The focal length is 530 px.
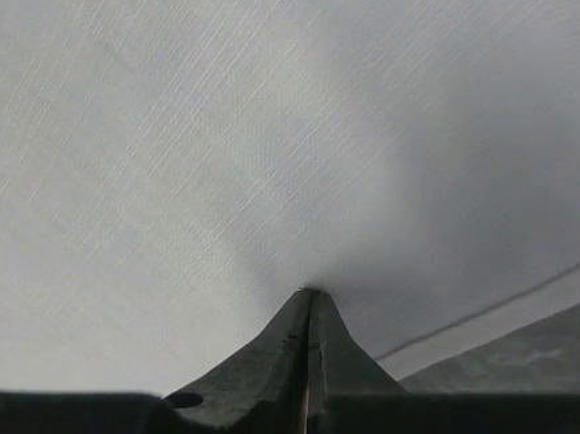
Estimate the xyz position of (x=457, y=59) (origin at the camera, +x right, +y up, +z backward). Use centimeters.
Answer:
(3.5, 3.3, -10.8)

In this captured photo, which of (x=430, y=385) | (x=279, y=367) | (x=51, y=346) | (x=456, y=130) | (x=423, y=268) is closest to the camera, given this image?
(x=279, y=367)

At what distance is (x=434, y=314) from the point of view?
14.2cm

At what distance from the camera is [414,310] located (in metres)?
0.14

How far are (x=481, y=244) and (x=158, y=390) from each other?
12.5 centimetres

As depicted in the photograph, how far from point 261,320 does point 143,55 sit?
0.08 meters

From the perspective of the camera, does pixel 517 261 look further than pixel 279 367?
Yes

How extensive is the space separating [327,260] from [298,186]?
0.90 inches

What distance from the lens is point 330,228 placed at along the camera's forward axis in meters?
0.14

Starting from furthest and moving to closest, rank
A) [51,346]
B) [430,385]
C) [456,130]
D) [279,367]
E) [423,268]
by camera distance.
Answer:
[51,346]
[430,385]
[423,268]
[456,130]
[279,367]

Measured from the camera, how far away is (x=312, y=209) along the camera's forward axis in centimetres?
13.5

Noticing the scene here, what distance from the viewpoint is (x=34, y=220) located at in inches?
6.31

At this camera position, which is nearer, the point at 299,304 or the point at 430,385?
the point at 299,304

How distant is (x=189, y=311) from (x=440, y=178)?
0.286 feet

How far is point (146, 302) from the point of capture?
167 millimetres

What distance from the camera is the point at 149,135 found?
136mm

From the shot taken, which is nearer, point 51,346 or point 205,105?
point 205,105

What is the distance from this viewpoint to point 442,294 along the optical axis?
138mm

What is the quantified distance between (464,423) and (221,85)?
0.11 meters

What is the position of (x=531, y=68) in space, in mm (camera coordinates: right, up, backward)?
(49, 30, -105)

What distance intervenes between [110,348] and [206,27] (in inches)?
4.58

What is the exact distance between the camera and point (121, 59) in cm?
12.7

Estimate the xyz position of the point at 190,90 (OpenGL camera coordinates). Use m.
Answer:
(-0.023, 0.030, -0.127)
